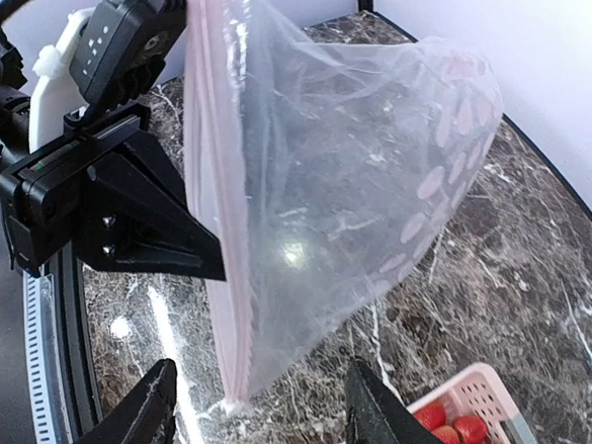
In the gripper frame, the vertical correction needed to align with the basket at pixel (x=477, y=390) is 17.3 cm down.
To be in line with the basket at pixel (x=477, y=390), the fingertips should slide 19.9 cm right.
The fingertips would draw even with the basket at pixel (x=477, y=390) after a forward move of 8.3 cm.
